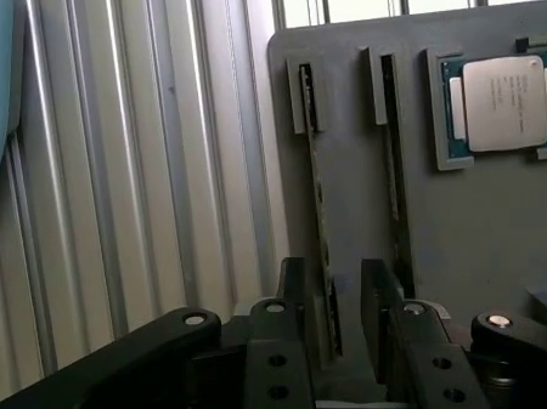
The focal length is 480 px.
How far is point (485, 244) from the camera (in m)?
0.237
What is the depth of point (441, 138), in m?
0.223
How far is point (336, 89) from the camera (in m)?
0.233
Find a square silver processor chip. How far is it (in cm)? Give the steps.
Position in the image: (505, 89)
Edges: (501, 57), (510, 150)
Apparent size = sqrt((510 - 501)^2 + (150 - 57)^2) = 93 px
Physical size: about 4.3 cm
Depth = focal length * physical size / apparent size = 480 * 4.3 / 93 = 22.2 cm
